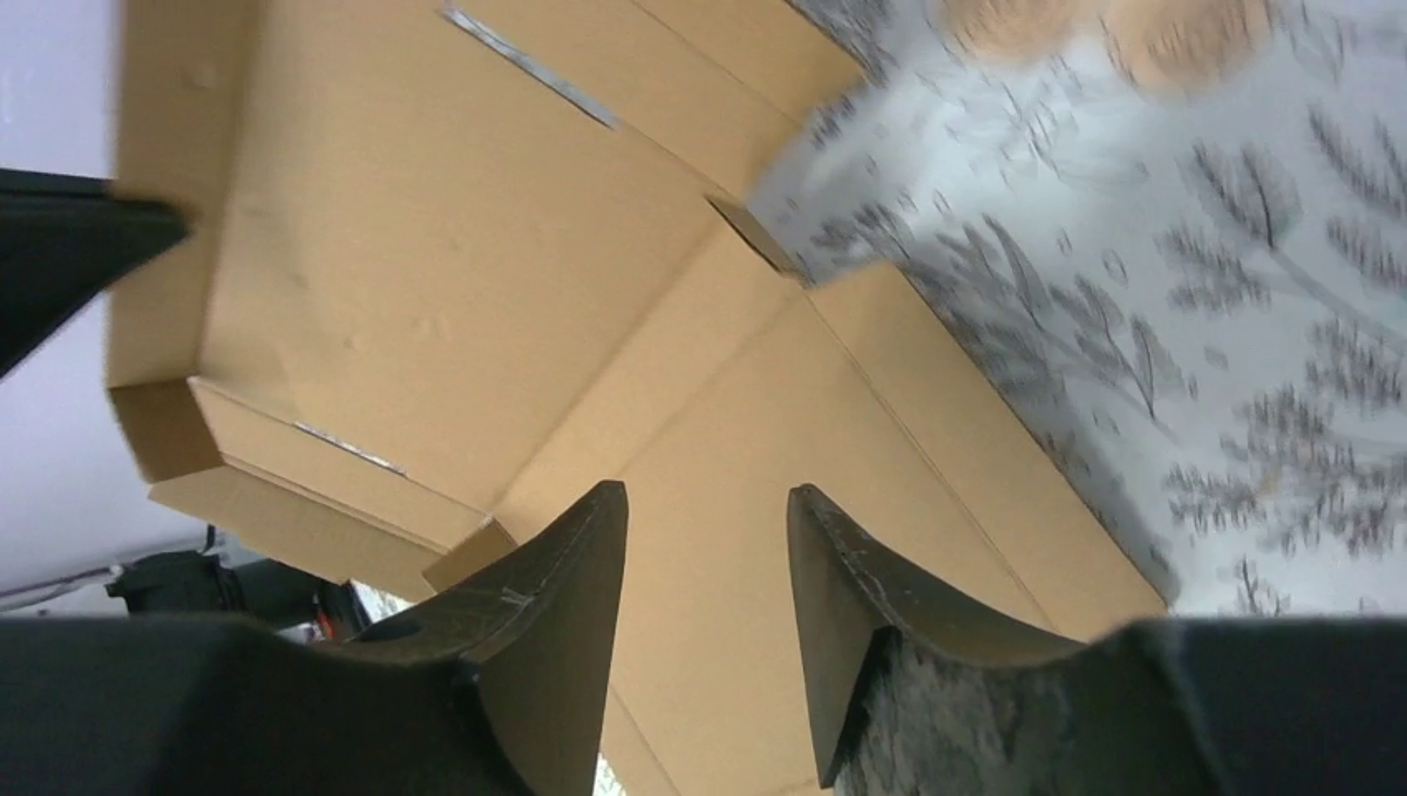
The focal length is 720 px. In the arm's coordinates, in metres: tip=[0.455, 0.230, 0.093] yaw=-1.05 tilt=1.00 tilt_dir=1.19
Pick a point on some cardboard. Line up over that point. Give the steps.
Cardboard: pixel (467, 319)
Spot straight below the gripper: (896, 439)
Gap right in the image ~ -0.131 m
Gap up in the image ~ 0.033 m
Image right, in the arm's axes = (cos(yaw), sin(yaw)) = (cos(-1.05), sin(-1.05)) = (0.498, -0.867)
Image up, in the arm's axes = (-sin(yaw), cos(yaw)) = (0.867, 0.498)
Move = gap right * image right + gap up * image up = -0.131 * (0.498, -0.867) + 0.033 * (0.867, 0.498) = (-0.037, 0.130) m
New position = tip + move = (0.455, 0.230) + (-0.037, 0.130) = (0.418, 0.360) m
Distance to move = sqrt((-0.037)**2 + 0.130**2) = 0.135 m
Lined up to begin with (within 0.02 m)? 0.135 >= 0.02, so no
